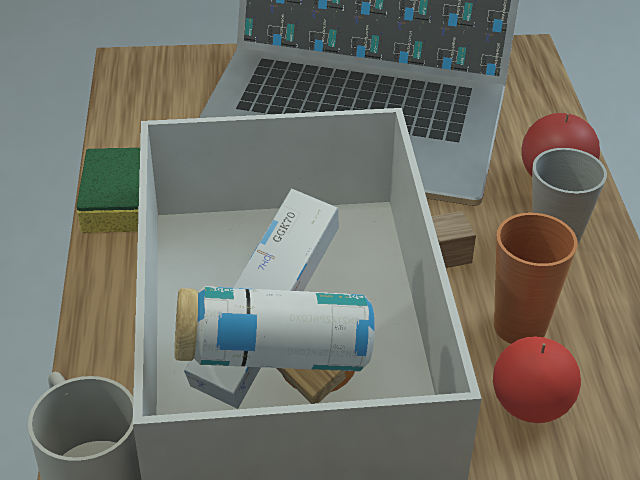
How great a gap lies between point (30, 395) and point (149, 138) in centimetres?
113.7

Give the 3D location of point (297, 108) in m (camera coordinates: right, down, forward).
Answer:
(-0.026, -0.154, 1.298)

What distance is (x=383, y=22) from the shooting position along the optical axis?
1.345 m

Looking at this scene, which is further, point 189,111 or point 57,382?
point 189,111

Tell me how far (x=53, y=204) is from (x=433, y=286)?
1.707 metres

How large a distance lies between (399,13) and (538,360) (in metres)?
0.560

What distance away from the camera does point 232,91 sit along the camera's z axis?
1.322 meters

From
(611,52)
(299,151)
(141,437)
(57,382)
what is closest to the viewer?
(141,437)

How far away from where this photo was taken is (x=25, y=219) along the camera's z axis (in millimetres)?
2474

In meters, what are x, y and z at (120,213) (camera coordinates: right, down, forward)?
(-0.204, -0.027, 1.130)

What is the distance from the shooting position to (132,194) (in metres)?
1.138

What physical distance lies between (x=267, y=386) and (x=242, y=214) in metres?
0.239

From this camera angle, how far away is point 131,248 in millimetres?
1131

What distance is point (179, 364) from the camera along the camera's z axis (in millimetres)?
1010

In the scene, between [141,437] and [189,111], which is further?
[189,111]

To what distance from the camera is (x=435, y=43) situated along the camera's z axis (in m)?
1.340

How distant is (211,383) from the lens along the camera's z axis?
0.901 m
